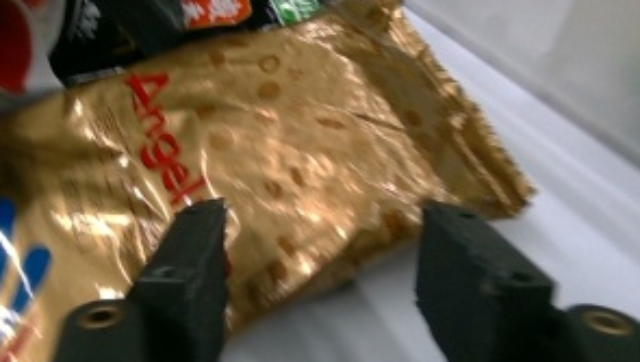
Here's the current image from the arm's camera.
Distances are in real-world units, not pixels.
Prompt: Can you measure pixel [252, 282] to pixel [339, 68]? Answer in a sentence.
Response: The vector from pixel [252, 282] to pixel [339, 68] has a length of 6cm.

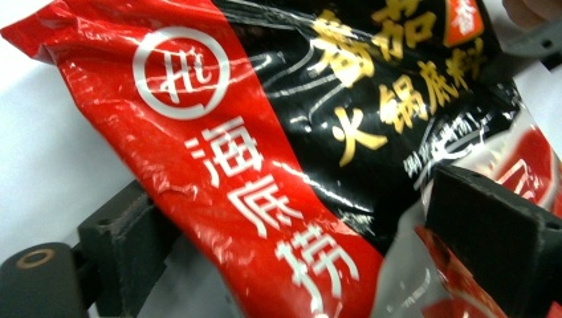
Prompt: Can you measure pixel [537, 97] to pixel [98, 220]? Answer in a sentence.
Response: The vector from pixel [537, 97] to pixel [98, 220] has a length of 25cm.

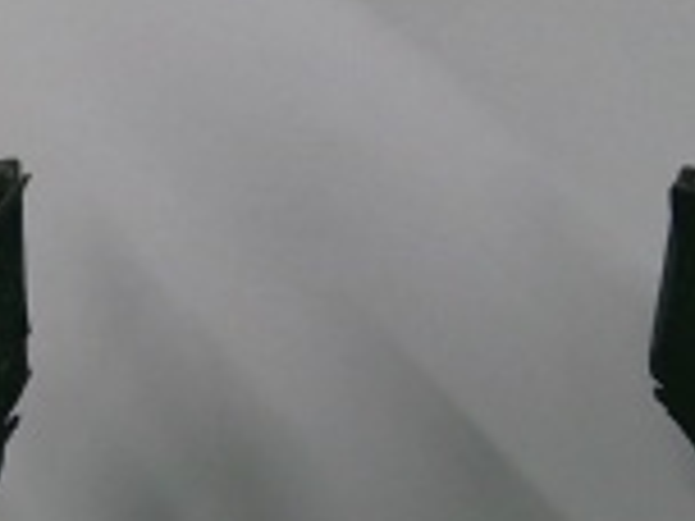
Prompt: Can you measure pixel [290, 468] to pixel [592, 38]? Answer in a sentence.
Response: The vector from pixel [290, 468] to pixel [592, 38] has a length of 9cm.

